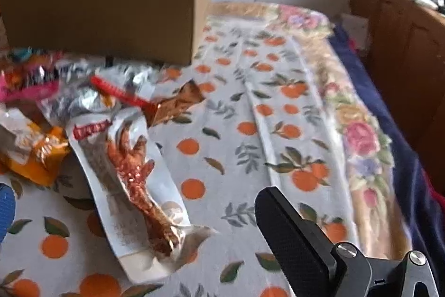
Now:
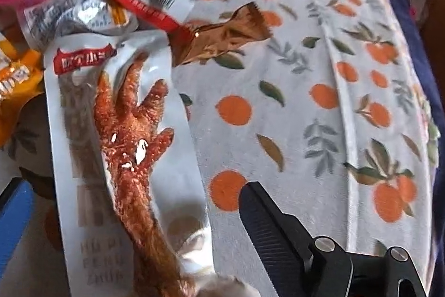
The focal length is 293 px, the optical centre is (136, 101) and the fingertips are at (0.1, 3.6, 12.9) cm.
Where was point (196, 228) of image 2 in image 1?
[177, 208]
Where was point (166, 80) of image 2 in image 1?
[145, 135]
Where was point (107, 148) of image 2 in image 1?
[120, 171]
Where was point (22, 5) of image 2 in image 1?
[39, 98]
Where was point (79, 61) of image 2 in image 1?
[90, 130]
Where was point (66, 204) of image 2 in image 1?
[101, 207]
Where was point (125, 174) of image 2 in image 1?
[132, 183]
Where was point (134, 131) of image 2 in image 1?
[132, 162]
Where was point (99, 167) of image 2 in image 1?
[116, 184]
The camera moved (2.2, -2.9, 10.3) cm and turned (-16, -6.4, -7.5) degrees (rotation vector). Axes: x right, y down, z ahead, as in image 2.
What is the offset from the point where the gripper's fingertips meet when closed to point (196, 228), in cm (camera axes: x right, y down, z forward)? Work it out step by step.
Match in image 1: (177, 208)
Lens distortion: large, but it mostly cancels out here
With the camera's turn undone = (177, 208) rotated by (16, 6.4, 7.5) degrees = (199, 129)
Disparity in y = 129 - 228 = -99 px
Pixels from centre = 129 - 101 = 28 px
Depth = (focal length × move down - pixels from centre × move ahead) / disparity = (293 × (-2.9) - 28 × 10.3) / (-99) = (-849.7 - 288.4) / (-99) = -1138.1 / (-99) = 11.5 cm
Right of the camera ≈ 2.6 cm
Down from the camera ≈ 5.4 cm
Offset = (right, down, depth) - fingertips = (2.6, 5.4, 11.5) - (0.1, 3.6, 12.9) = (2.5, 1.8, -1.4) cm
Between the fingers? maybe
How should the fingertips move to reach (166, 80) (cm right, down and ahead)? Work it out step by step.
Match in image 1: (145, 135)
Lens distortion: small
With the camera's turn undone = (145, 135) rotated by (16, 6.4, 7.5) degrees = (179, 56)
Disparity in y = 56 - 80 = -24 px
Pixels from centre = 56 - 101 = -45 px
Depth = (focal length × move down - pixels from centre × move ahead) / disparity = (293 × (-2.9) - (-45) × 10.3) / (-24) = (-849.7 - (-463.5)) / (-24) = -386.2 / (-24) = 16.1 cm
Right of the camera = (x - centre x) × depth / focal length = (166 - 136) × 16.1 / 293 = 1.6 cm
Down from the camera = (y - centre y) × depth / focal length = (80 - 101) × 16.1 / 293 = -1.2 cm
Offset = (right, down, depth) - fingertips = (1.6, -1.2, 16.1) - (0.1, 3.6, 12.9) = (1.5, -4.8, 3.2) cm
Between the fingers? no
